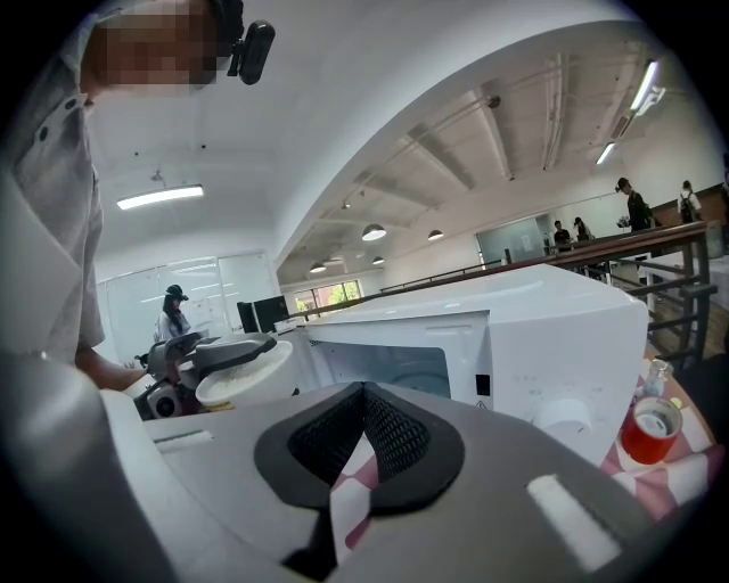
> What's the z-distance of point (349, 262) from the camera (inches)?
193.4 in
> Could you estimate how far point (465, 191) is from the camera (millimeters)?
4004 mm
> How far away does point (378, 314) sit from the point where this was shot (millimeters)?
182 mm
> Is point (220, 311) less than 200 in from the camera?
yep
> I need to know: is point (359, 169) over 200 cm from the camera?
nope
